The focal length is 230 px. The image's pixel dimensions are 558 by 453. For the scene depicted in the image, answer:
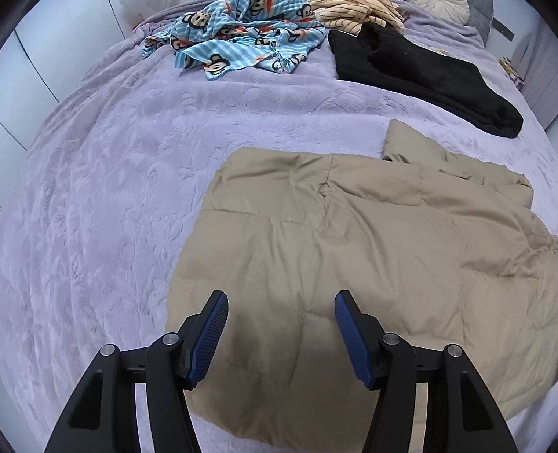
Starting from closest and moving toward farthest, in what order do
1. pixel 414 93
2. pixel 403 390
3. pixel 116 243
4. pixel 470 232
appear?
pixel 403 390
pixel 470 232
pixel 116 243
pixel 414 93

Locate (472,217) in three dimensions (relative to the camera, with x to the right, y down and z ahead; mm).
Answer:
(179, -11, 153)

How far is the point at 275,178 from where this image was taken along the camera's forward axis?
202mm

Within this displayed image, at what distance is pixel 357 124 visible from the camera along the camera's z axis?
0.280 metres

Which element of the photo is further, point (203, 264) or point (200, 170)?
point (200, 170)

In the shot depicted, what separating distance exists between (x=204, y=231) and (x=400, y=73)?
0.425m

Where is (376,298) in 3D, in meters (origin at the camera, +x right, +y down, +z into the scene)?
(0.064, 0.047, 0.134)

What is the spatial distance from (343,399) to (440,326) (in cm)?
8.5

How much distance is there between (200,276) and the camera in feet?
0.518

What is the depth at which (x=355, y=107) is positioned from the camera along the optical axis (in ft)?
0.950

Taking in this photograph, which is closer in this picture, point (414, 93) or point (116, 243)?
point (116, 243)

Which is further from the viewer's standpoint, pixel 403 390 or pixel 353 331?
pixel 353 331

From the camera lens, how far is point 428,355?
0.204ft

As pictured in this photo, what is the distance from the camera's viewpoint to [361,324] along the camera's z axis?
8.4cm

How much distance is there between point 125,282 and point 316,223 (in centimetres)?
21.2

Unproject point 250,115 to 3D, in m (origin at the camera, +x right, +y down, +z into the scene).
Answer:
(-0.041, -0.156, 0.290)

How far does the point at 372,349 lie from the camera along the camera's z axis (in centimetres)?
6.8

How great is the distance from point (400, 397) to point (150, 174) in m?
0.318

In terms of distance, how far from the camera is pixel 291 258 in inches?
6.29

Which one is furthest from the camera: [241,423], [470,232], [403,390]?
[470,232]

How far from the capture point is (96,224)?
235 mm

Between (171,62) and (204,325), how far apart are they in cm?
58.4

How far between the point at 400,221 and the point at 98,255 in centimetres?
33.1
